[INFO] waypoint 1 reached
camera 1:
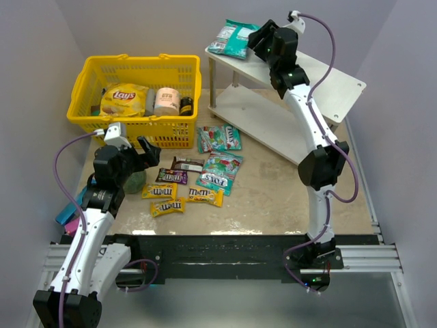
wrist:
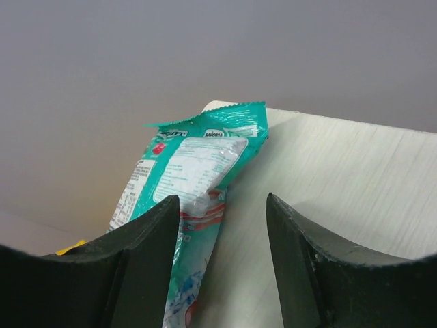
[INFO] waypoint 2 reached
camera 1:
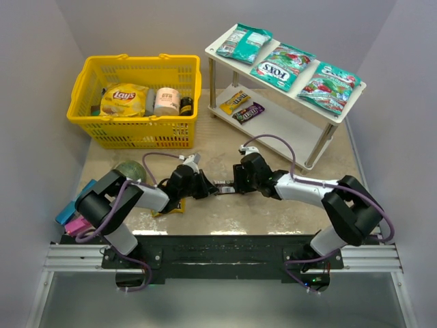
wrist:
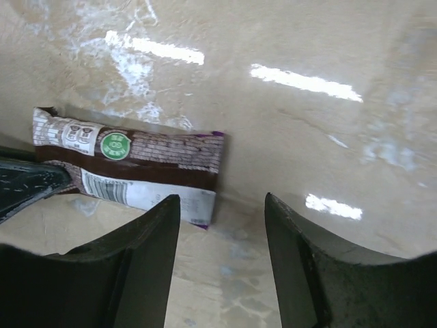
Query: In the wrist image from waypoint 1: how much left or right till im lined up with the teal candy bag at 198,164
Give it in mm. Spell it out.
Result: fourteen millimetres to the left
